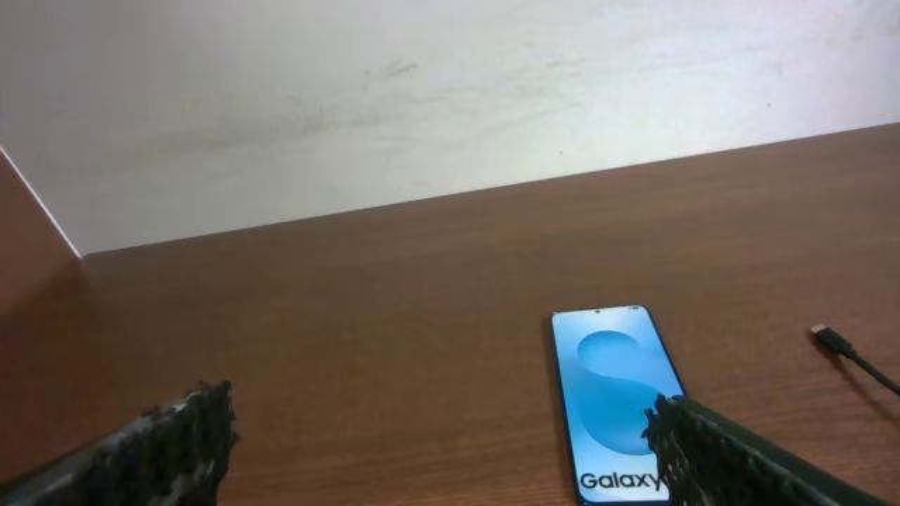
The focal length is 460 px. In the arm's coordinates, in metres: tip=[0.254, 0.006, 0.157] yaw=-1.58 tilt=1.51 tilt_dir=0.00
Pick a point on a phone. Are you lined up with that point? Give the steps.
Phone: at (616, 371)
Going straight down, the gripper lands: below the picture
Error right in the picture ~ 0.084 m
Error up in the picture ~ 0.164 m
Picture right, in the arm's axes = (cos(yaw), sin(yaw)) = (cos(-1.58), sin(-1.58)) = (-0.009, -1.000)
Picture up, in the arm's axes = (-sin(yaw), cos(yaw)) = (1.000, -0.009)
Move = error right * picture right + error up * picture up = 0.084 * (-0.009, -1.000) + 0.164 * (1.000, -0.009) = (0.163, -0.085) m
Target = tip + move = (0.254, 0.006) + (0.163, -0.085) = (0.417, -0.079) m
Distance to move = sqrt(0.163**2 + (-0.085)**2) = 0.184 m
Lined up (within 0.02 m)? 0.184 >= 0.02, so no
